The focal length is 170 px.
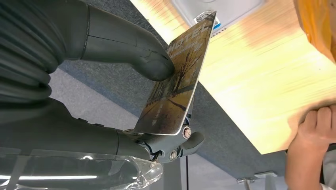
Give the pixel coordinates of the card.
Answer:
(177, 79)

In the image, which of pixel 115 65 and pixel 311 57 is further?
pixel 115 65

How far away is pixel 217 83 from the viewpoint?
1.011 ft

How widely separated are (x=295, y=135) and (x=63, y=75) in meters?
1.479

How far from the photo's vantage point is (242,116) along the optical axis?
383 mm

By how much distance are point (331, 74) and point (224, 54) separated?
193mm

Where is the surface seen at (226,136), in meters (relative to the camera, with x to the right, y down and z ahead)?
(0.715, 0.473, 2.051)

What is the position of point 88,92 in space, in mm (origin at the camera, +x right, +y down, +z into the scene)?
(-681, -45, 1474)

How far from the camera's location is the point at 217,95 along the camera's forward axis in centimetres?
33.3

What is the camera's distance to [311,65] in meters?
0.272

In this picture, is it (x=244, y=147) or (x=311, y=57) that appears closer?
(x=311, y=57)

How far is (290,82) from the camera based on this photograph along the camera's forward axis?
301 mm

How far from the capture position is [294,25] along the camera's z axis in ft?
0.732

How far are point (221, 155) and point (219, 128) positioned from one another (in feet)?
2.793

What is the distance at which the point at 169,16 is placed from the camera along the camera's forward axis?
218mm

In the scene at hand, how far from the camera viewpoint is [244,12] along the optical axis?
0.183 m

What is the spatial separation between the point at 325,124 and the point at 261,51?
0.754ft

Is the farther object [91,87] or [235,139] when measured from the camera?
[235,139]
